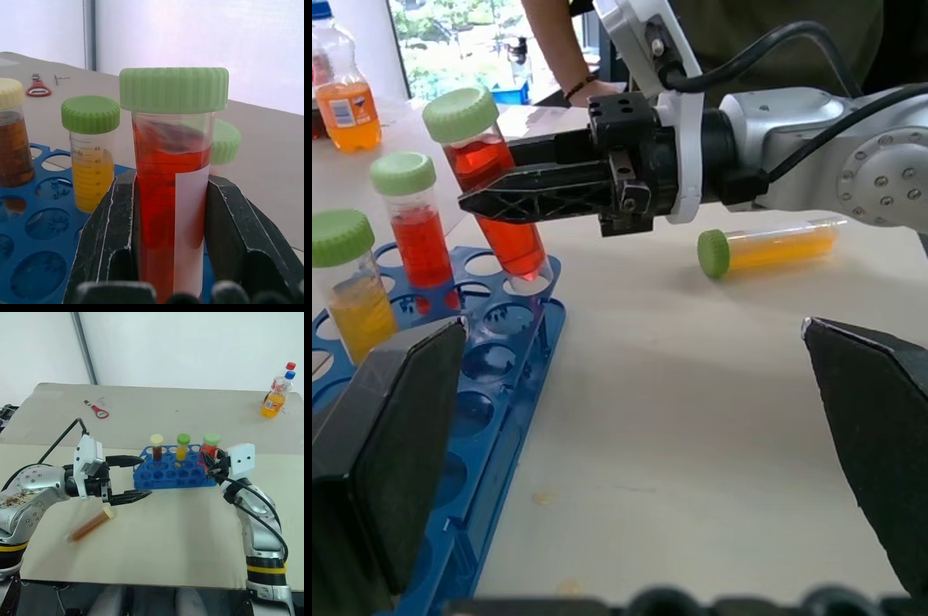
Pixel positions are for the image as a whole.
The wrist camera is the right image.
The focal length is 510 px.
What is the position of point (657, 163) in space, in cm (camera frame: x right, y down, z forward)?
(1.8, -7.0, 24.5)

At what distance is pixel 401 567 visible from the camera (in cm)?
6.8

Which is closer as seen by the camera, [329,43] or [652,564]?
[652,564]

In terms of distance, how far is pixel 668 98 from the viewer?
246 mm

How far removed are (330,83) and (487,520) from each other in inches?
23.89

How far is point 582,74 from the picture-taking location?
84.3 centimetres

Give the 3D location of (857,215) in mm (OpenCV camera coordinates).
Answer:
(121, -48, 264)

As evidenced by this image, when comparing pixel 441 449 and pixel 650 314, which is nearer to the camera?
pixel 441 449

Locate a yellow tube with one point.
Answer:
[767, 248]

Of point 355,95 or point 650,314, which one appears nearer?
point 650,314

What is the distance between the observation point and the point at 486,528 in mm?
226

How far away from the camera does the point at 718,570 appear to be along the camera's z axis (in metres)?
0.223

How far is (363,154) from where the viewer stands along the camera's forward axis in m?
0.662

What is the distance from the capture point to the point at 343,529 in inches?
2.34

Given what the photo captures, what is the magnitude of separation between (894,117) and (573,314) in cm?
23.2

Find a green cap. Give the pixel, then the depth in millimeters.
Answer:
[403, 174], 227 millimeters

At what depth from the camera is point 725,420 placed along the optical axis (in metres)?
0.290

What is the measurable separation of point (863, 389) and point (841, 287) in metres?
0.335

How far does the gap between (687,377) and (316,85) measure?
0.613 metres
